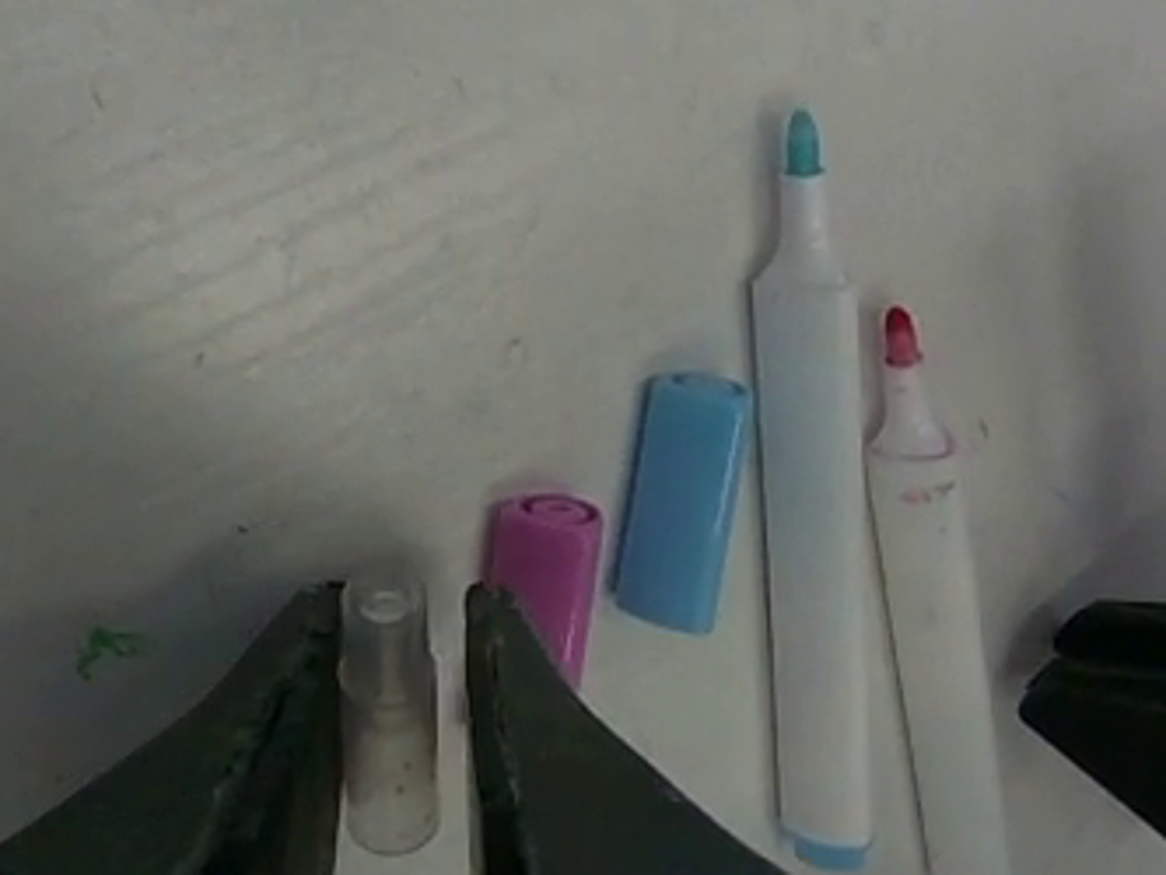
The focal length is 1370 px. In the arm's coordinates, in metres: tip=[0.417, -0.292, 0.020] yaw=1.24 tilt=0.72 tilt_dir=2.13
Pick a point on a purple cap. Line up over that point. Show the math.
Purple cap: pixel (544, 575)
Where the gripper would land: (410, 578)
Offset right in the image ≈ 0.017 m
Offset up in the image ≈ -0.003 m
Image right, in the arm's axes = (cos(yaw), sin(yaw)) = (cos(1.24), sin(1.24)) = (0.325, 0.946)
Image up, in the arm's axes = (-sin(yaw), cos(yaw)) = (-0.946, 0.325)
Move = offset right × image right + offset up × image up = 0.017 × (0.325, 0.946) + (-0.003) × (-0.946, 0.325) = (0.008, 0.015) m
Target = tip + move = (0.417, -0.292) + (0.008, 0.015) = (0.425, -0.277) m
Distance to move = √(0.008² + 0.015²) = 0.017 m
Lined up before moving (within 0.02 m)? 0.017 < 0.02, so yes
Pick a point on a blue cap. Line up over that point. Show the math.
Blue cap: pixel (684, 505)
Where the gripper would land: (410, 578)
Offset right in the image ≈ 0.036 m
Offset up in the image ≈ 0.002 m
Image right, in the arm's axes = (cos(yaw), sin(yaw)) = (cos(1.24), sin(1.24)) = (0.325, 0.946)
Image up, in the arm's axes = (-sin(yaw), cos(yaw)) = (-0.946, 0.325)
Move = offset right × image right + offset up × image up = 0.036 × (0.325, 0.946) + 0.002 × (-0.946, 0.325) = (0.010, 0.035) m
Target = tip + move = (0.417, -0.292) + (0.010, 0.035) = (0.427, -0.257) m
Distance to move = √(0.010² + 0.035²) = 0.036 m
Lined up before moving (within 0.02 m)? 0.036 ≥ 0.02, so no
